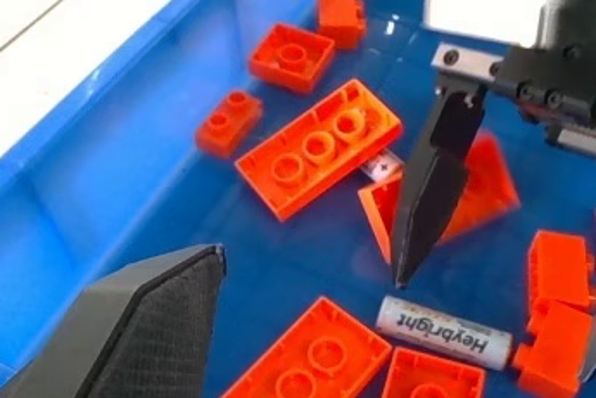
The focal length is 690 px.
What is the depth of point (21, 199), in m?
0.191
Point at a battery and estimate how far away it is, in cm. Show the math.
Pixel: (455, 336)
Endpoints: (378, 312), (508, 353)
Apparent size = √((508 − 378)² + (353 − 312)²) = 136 px
Real size ≈ 4.4 cm
Distance = focal length × real size ÷ apparent size = 690 × 4.4 ÷ 136 = 22.3 cm
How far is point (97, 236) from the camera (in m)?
0.225
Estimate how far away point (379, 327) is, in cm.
22.6
